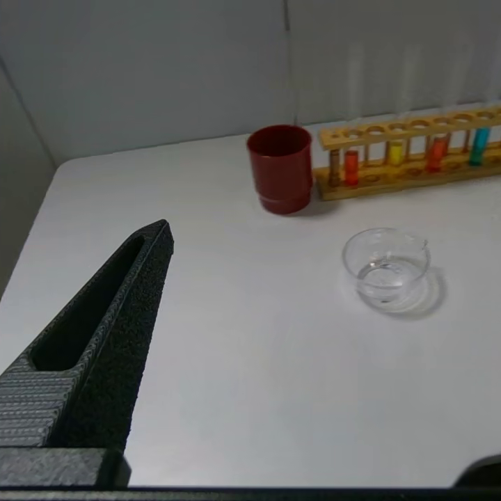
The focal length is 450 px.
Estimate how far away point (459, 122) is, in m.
0.547
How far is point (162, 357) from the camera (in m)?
0.433
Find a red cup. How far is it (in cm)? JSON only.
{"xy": [277, 145], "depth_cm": 58.5}
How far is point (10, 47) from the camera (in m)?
0.620
